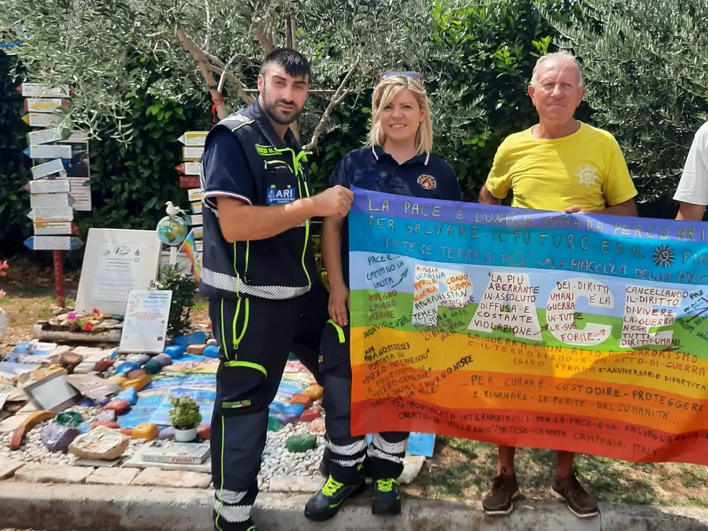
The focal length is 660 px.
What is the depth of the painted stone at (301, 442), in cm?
380.3
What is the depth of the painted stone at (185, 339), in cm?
586.3
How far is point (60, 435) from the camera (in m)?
3.828
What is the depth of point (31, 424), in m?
4.023
